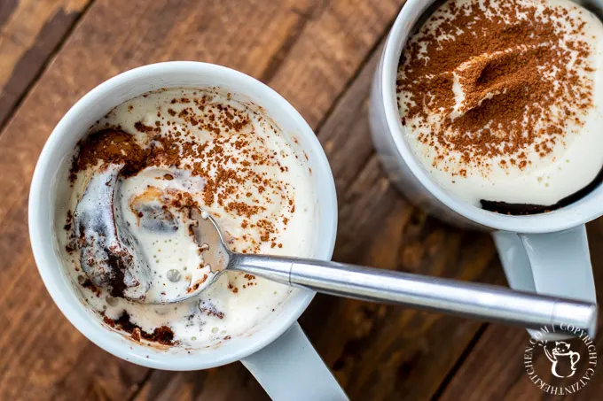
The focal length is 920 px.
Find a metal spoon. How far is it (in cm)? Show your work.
Position in the image: (399, 285)
Edges: (204, 253), (594, 324)
Span in pixels = sqrt((594 - 204)^2 + (324 - 253)^2) = 396 px
Actual span: about 10.4 cm
Distance = focal length * actual span / span in pixels = 920 * 10.4 / 396 = 24.2 cm
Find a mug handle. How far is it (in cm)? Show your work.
Position in the image: (549, 264)
Edges: (494, 241), (594, 283)
Span in pixels = sqrt((594 - 494)^2 + (283 - 241)^2) = 108 px
Actual span: about 3.5 cm
Distance = focal length * actual span / span in pixels = 920 * 3.5 / 108 = 29.8 cm
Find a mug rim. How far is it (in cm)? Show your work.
Position in the image: (73, 300)
Edges: (70, 321), (299, 114)
Span in pixels = sqrt((299 - 70)^2 + (321 - 114)^2) = 309 px
Actual span: about 9.4 cm
Distance = focal length * actual span / span in pixels = 920 * 9.4 / 309 = 28.0 cm
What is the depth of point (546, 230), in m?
0.29
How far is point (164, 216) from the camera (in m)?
0.30
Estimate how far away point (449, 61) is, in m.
0.30
